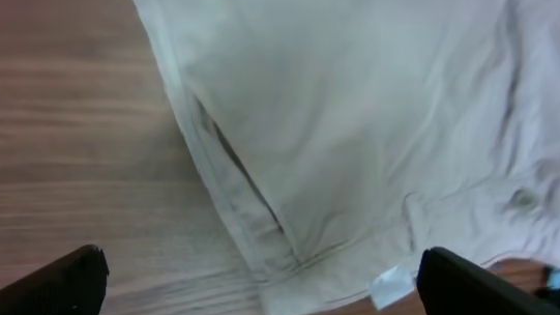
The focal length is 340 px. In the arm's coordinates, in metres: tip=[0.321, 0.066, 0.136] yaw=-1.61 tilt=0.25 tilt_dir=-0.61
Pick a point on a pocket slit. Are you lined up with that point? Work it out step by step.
Pocket slit: at (228, 148)
Where the gripper would land: (233, 144)
Gap right in the picture ≈ -0.004 m
Gap up in the picture ≈ -0.003 m
Picture right, in the arm's axes = (cos(yaw), sin(yaw)) = (cos(-1.61), sin(-1.61)) = (-0.039, -0.999)
Picture up, in the arm's axes = (-sin(yaw), cos(yaw)) = (0.999, -0.039)
Move = gap right * picture right + gap up * picture up = -0.004 * (-0.039, -0.999) + (-0.003) * (0.999, -0.039) = (-0.003, 0.004) m
Target = tip + move = (0.321, 0.066) + (-0.003, 0.004) = (0.318, 0.070) m
Distance to move = sqrt((-0.003)^2 + 0.004^2) = 0.005 m
Lined up (within 0.02 m)? 0.005 < 0.02, so yes
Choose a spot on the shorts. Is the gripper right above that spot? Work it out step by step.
Shorts: at (369, 91)
Where the gripper would land: (233, 144)
Gap right in the picture ≈ 0.098 m
Gap up in the picture ≈ 0.037 m
Picture right, in the arm's axes = (cos(yaw), sin(yaw)) = (cos(-1.61), sin(-1.61)) = (-0.039, -0.999)
Picture up, in the arm's axes = (-sin(yaw), cos(yaw)) = (0.999, -0.039)
Move = gap right * picture right + gap up * picture up = 0.098 * (-0.039, -0.999) + 0.037 * (0.999, -0.039) = (0.033, -0.099) m
Target = tip + move = (0.321, 0.066) + (0.033, -0.099) = (0.354, -0.033) m
Distance to move = sqrt(0.033^2 + (-0.099)^2) = 0.104 m
Lined up (within 0.02 m)? 0.104 >= 0.02, so no
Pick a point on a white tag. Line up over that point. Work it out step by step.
White tag: at (388, 287)
Where the gripper would land: (233, 144)
Gap right in the picture ≈ 0.126 m
Gap up in the picture ≈ -0.123 m
Picture right, in the arm's axes = (cos(yaw), sin(yaw)) = (cos(-1.61), sin(-1.61)) = (-0.039, -0.999)
Picture up, in the arm's axes = (-sin(yaw), cos(yaw)) = (0.999, -0.039)
Move = gap right * picture right + gap up * picture up = 0.126 * (-0.039, -0.999) + (-0.123) * (0.999, -0.039) = (-0.128, -0.121) m
Target = tip + move = (0.321, 0.066) + (-0.128, -0.121) = (0.193, -0.055) m
Distance to move = sqrt((-0.128)^2 + (-0.121)^2) = 0.176 m
Lined up already (within 0.02 m)? 0.176 >= 0.02, so no
